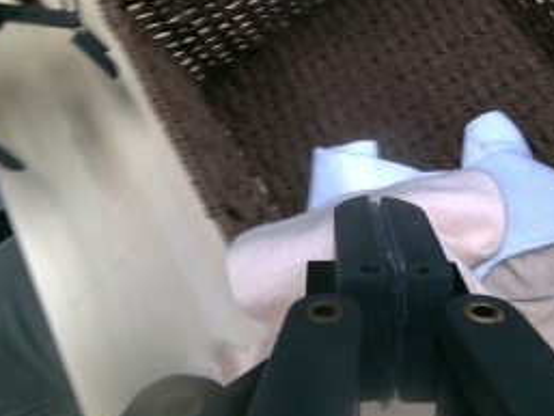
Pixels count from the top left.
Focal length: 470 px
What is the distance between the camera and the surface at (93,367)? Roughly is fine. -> Approximately 36 cm.
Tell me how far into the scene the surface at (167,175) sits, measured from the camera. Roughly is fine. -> The camera is 38 cm from the surface at (167,175).
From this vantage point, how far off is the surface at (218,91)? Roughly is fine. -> Maybe 38 cm.
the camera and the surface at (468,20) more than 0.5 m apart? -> no
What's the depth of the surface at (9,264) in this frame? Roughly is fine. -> Roughly 48 cm from the viewpoint.
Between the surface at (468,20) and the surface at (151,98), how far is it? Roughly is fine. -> 24 cm or so.
